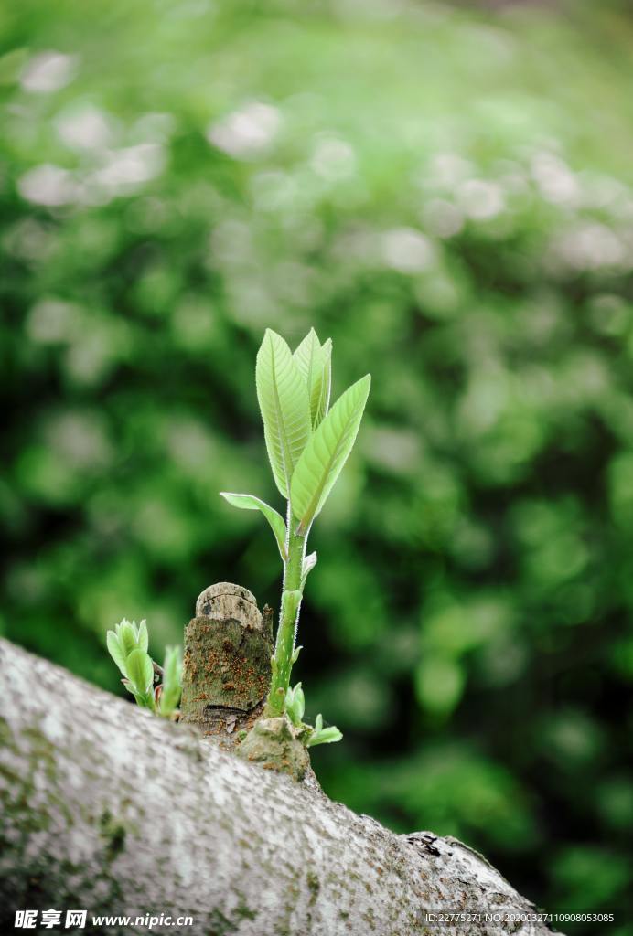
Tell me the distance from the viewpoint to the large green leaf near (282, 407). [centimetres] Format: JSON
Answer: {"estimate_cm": 30.6}
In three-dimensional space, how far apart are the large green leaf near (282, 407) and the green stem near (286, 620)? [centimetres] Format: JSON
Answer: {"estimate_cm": 5.3}
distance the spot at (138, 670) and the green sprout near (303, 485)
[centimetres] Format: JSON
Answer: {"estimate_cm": 6.2}
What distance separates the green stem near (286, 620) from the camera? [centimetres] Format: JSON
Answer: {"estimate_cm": 30.6}
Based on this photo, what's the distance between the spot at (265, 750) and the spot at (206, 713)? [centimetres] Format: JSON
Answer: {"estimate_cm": 3.2}
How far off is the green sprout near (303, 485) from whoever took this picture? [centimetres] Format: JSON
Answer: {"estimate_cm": 30.3}
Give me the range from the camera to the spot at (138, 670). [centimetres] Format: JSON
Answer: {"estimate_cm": 30.9}
